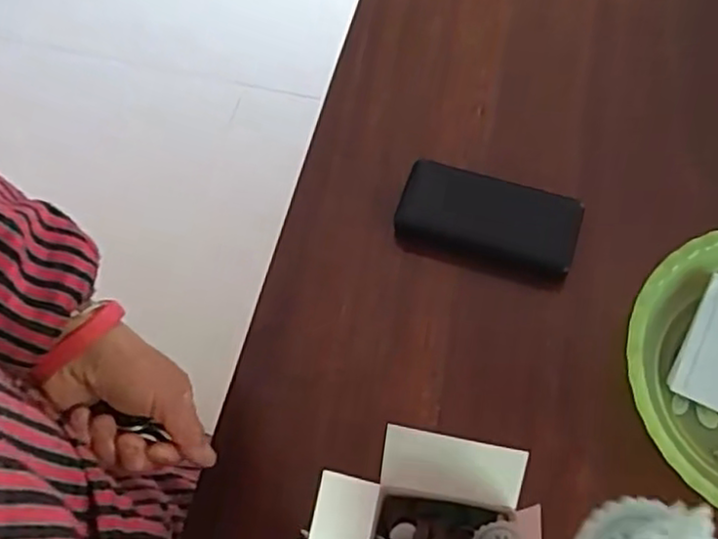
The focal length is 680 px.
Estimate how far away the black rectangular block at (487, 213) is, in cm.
60.3
